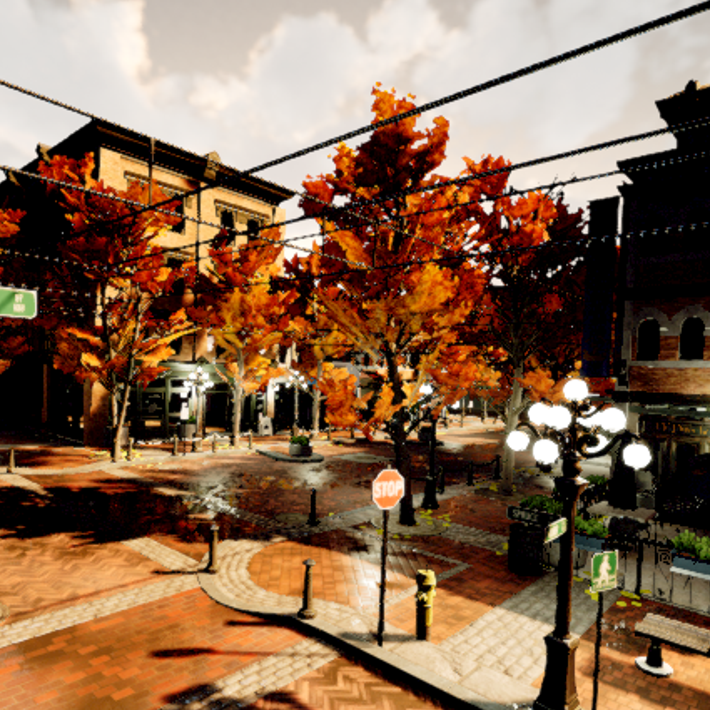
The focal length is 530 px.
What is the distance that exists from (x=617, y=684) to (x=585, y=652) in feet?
2.44

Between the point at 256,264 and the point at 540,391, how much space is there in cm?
1486

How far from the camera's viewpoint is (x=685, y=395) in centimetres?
1454

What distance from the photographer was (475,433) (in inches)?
1481

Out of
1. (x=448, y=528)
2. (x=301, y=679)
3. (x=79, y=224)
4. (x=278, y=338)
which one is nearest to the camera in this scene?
(x=301, y=679)

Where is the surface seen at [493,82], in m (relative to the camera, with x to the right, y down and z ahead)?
(0.58, -1.15, 2.43)

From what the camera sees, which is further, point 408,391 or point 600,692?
point 408,391

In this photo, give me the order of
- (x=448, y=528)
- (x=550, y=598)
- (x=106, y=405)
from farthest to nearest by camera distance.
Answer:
(x=106, y=405) → (x=448, y=528) → (x=550, y=598)

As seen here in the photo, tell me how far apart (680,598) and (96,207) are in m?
20.3

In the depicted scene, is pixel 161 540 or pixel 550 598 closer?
pixel 550 598

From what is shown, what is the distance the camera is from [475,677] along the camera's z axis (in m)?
6.47

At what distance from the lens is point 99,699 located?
220 inches

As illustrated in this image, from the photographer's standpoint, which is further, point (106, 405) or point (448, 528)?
point (106, 405)

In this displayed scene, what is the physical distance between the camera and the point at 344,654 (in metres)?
7.03

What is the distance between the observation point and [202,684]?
238 inches

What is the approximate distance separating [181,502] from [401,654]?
9.39m

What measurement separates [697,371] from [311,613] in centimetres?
1217

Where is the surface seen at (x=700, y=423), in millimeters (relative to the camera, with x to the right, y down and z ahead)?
(8874, 1841, 14581)

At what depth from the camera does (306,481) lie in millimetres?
18198

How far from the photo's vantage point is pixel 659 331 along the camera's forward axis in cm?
1537

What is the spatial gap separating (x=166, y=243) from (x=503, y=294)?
51.8 ft

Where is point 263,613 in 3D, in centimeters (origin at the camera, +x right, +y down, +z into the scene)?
(-143, 399, 785)

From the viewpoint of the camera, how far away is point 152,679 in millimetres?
6060
